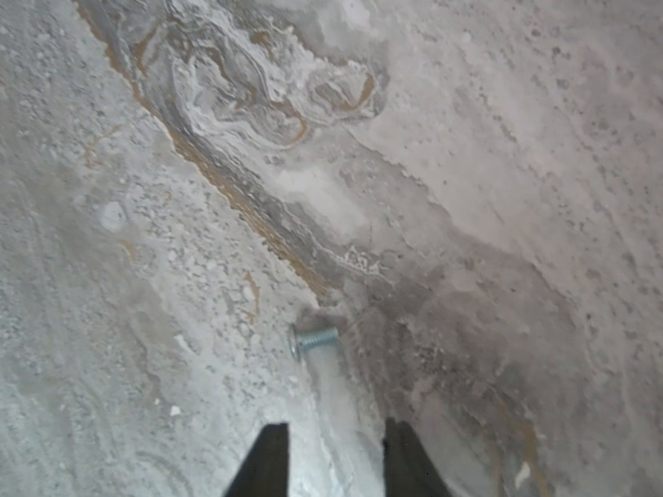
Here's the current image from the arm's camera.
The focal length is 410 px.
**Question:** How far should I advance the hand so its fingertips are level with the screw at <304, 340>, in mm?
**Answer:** 39 mm.

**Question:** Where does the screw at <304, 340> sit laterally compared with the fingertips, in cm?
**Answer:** 1.2 cm left.

